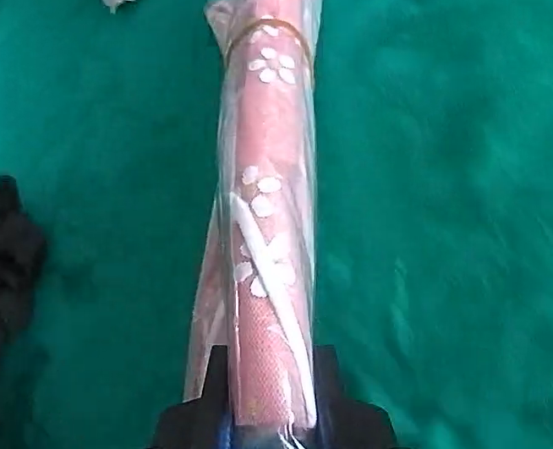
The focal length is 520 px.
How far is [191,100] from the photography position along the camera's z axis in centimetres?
20.1

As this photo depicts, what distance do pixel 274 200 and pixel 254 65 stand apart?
0.04 m

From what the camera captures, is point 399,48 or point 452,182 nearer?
point 452,182

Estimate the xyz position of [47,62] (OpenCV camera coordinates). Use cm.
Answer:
(-14.2, -10.2, 29.3)

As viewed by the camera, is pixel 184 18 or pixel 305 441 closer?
pixel 305 441

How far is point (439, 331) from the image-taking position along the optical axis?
0.12 meters

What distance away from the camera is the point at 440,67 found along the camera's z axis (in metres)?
0.15

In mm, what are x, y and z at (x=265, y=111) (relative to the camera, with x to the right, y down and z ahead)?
(-3, -27, 124)

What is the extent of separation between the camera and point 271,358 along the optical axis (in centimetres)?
9.8

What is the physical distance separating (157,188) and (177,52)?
0.07 m

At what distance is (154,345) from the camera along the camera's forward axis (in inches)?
6.35

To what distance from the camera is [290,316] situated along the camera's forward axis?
102 mm

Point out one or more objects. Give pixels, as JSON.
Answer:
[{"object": "clear bag", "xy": [274, 142]}]

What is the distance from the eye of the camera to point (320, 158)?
159 mm

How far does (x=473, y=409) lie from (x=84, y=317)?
0.14 metres

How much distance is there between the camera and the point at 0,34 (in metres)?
0.38

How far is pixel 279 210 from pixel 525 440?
75 millimetres

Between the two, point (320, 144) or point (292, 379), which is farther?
point (320, 144)
